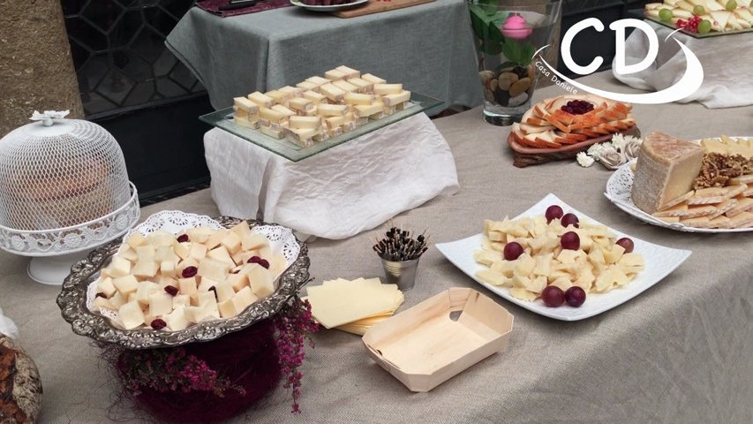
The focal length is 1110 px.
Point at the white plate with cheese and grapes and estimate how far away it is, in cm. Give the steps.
Position in the image: (560, 261)
Edge pixels: (437, 246), (684, 261)
Apparent size = √((684 − 437)² + (261 − 246)²) = 247 px
True size ≈ 36.2 cm
Depth = focal length × true size / apparent size = 1110 × 36.2 / 247 = 162.7 cm
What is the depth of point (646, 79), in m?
2.447
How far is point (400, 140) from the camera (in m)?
1.913
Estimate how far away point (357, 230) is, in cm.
182.1
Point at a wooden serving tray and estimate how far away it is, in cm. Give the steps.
Position in the image: (439, 338)
Edge pixels: (372, 358), (511, 315)
Apparent size = √((511 − 372)² + (358 − 315)²) = 145 px
True size ≈ 20.0 cm
Depth = focal length × true size / apparent size = 1110 × 20.0 / 145 = 153.1 cm
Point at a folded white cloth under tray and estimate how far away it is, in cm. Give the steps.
Position in the image: (333, 178)
Edge pixels: (211, 189), (455, 170)
Apparent size = √((455 − 211)² + (189 − 170)²) = 245 px
True size ≈ 40.8 cm
Depth = focal length × true size / apparent size = 1110 × 40.8 / 245 = 184.8 cm
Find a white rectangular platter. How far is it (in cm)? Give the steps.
Position in the image: (592, 301)
Edge pixels: (437, 248), (684, 261)
Apparent size = √((684 − 437)² + (261 − 248)²) = 247 px
True size ≈ 36.4 cm
Depth = focal length × true size / apparent size = 1110 × 36.4 / 247 = 163.6 cm
